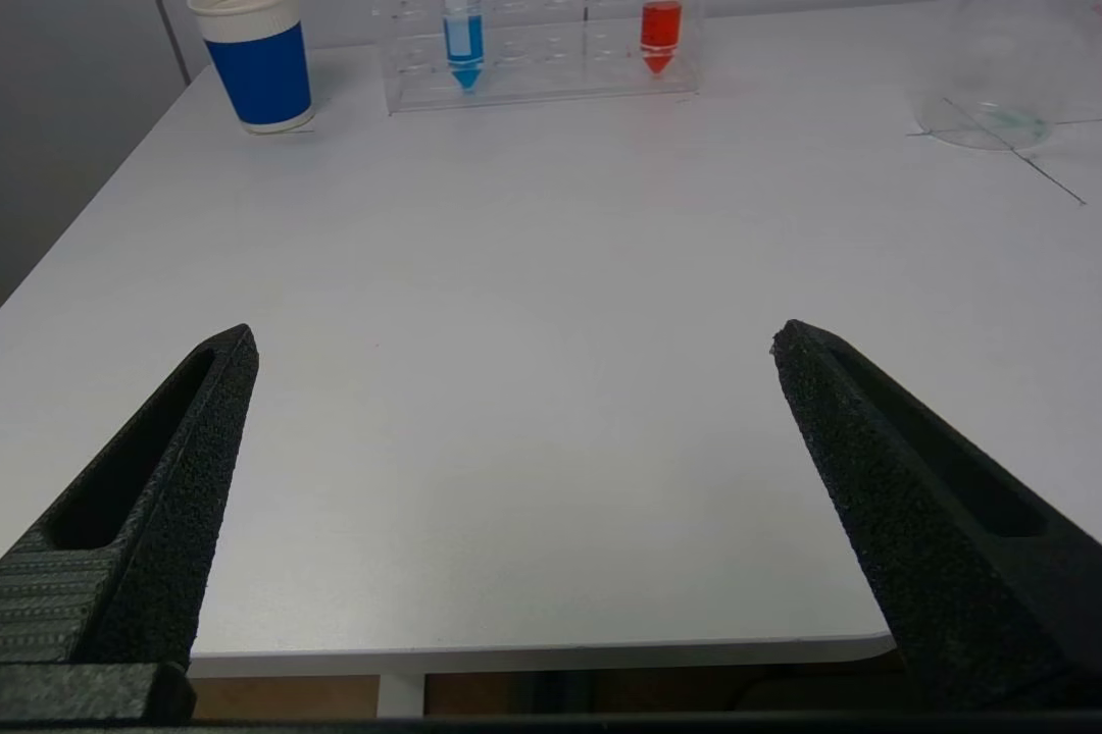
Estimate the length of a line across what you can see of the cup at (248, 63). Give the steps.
Actual span ≈ 6.5 cm
Edges: (216, 68), (304, 56)
Span in pixels = √((304 − 216)² + (68 − 56)²) = 89 px
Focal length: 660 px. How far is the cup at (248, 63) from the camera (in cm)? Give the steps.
Depth = focal length × actual span ÷ span in pixels = 660 × 6.5 ÷ 89 = 48.2 cm
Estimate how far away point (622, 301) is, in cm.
34.1
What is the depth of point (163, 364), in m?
0.337
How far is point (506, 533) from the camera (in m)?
0.248
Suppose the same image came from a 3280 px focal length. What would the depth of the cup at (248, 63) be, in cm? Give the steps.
Depth = focal length × actual span ÷ span in pixels = 3280 × 6.5 ÷ 89 = 239.6 cm
